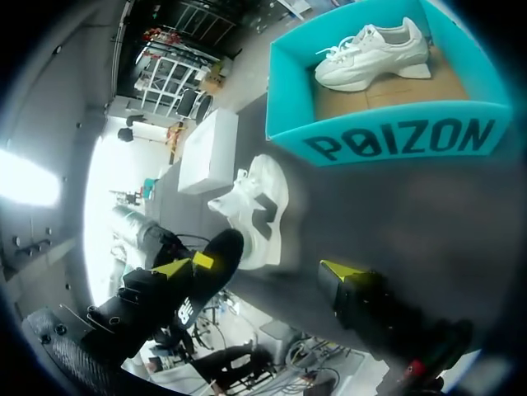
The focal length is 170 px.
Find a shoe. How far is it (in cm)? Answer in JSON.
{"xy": [259, 206], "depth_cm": 39.2}
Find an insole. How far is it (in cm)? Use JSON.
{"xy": [206, 276], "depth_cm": 31.7}
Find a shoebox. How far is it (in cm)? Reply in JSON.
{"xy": [395, 136], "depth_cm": 16.5}
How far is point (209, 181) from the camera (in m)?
0.602
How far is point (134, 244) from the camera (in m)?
0.349
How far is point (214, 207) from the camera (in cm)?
36.0
